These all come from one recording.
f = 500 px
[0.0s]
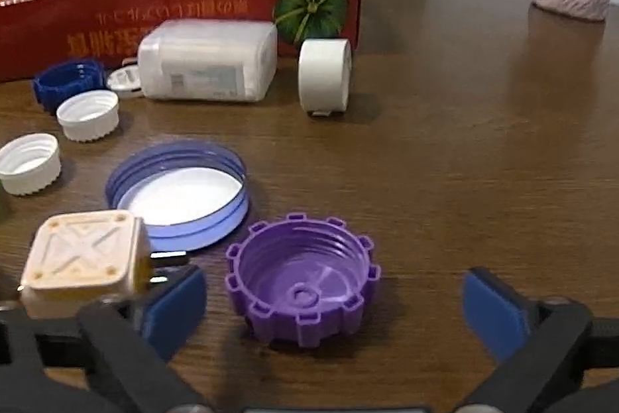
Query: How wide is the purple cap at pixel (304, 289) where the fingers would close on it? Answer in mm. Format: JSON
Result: {"estimate_mm": 52}
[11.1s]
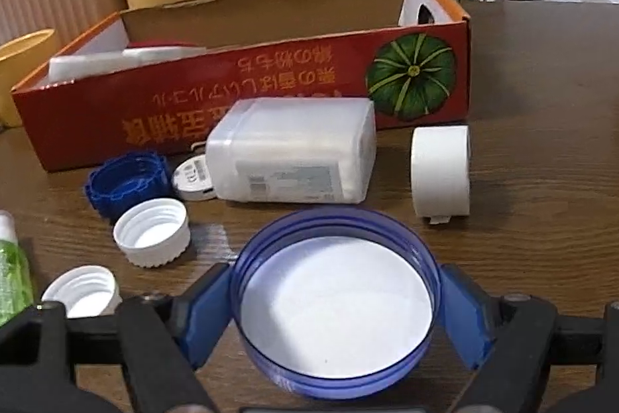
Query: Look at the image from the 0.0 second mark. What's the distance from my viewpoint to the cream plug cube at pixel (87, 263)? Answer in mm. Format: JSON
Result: {"estimate_mm": 148}
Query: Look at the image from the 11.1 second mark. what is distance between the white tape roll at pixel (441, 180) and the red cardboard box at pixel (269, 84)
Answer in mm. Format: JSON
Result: {"estimate_mm": 139}
